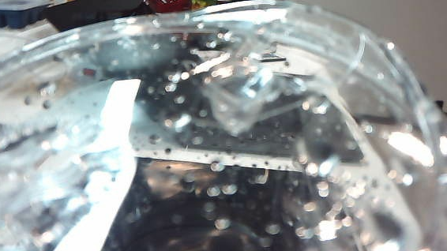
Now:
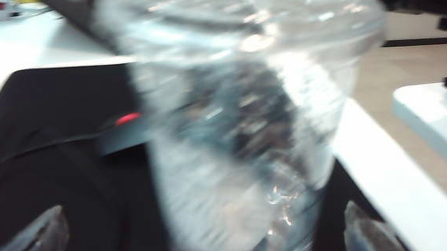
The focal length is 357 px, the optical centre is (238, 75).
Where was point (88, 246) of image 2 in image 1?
out of view
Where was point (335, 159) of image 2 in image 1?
out of view
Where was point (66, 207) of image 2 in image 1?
out of view
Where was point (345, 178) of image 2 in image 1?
out of view
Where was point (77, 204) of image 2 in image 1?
out of view
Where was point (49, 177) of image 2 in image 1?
out of view
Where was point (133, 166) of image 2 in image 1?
out of view
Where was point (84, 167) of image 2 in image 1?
out of view
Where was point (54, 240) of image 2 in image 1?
on the gripper
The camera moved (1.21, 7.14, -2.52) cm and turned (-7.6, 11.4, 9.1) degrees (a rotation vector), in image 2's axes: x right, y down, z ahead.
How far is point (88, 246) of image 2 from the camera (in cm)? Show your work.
In image 1: out of view, so can't triangulate
Estimated depth ~ 19.5 cm
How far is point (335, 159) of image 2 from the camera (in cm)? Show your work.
In image 1: out of view, so can't triangulate
Estimated depth ~ 28.3 cm
